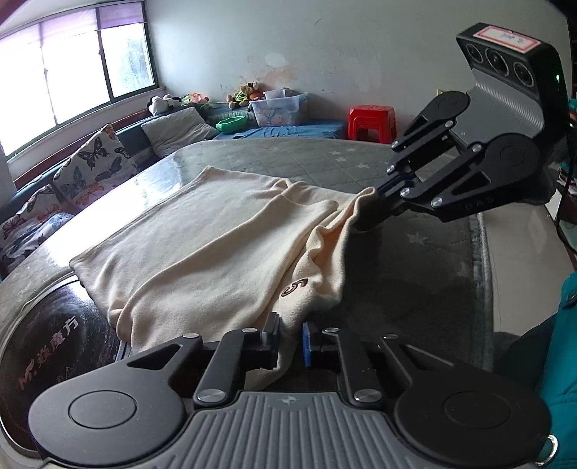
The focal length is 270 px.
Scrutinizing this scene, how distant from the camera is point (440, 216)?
149 millimetres

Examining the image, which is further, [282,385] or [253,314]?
[253,314]

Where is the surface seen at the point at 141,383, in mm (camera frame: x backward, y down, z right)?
(-57, 34, -39)

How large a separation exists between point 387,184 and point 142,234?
11.42 inches

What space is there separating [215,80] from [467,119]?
9.233 ft

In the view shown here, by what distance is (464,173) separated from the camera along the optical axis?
0.465 feet

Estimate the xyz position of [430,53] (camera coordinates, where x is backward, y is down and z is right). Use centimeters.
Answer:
(-130.6, -142.7, 100.1)

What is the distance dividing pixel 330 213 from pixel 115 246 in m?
0.271

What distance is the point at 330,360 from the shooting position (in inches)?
3.91

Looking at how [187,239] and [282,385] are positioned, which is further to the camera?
[187,239]

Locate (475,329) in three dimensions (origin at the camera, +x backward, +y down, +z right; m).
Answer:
(-0.153, 0.054, 0.133)

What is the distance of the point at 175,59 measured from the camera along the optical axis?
2.217m

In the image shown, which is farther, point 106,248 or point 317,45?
point 317,45

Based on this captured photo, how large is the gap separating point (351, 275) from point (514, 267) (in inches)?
57.54

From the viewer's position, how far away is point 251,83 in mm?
2050

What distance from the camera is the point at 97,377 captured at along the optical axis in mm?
56

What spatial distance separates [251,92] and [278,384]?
248.6cm

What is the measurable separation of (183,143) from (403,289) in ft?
7.342

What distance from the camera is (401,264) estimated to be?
215mm

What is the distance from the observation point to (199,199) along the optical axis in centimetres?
35.5

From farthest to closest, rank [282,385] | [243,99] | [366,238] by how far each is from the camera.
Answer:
1. [243,99]
2. [366,238]
3. [282,385]

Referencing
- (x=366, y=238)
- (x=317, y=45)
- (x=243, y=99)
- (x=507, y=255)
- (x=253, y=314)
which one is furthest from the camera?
(x=243, y=99)

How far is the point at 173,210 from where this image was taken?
34.6cm
